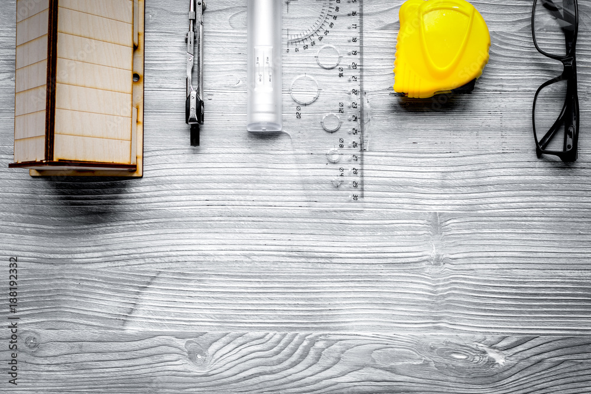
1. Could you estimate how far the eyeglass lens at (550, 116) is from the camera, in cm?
37.0 cm.
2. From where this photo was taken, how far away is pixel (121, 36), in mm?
343 mm.
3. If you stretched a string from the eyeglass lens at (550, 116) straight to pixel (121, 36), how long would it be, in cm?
32.3 cm.
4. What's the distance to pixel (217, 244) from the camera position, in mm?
360 mm.
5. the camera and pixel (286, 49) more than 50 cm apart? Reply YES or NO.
NO.
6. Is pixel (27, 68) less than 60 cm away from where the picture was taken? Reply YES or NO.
YES.
